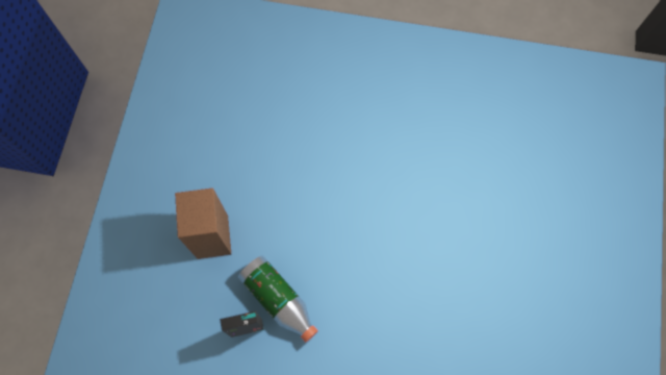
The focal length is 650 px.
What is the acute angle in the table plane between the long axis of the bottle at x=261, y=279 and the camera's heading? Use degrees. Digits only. 42
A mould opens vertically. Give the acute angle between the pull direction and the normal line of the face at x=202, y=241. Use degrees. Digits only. 90
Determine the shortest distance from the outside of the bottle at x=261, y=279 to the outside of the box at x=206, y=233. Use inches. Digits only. 1.9
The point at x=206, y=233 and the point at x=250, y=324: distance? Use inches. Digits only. 6.5
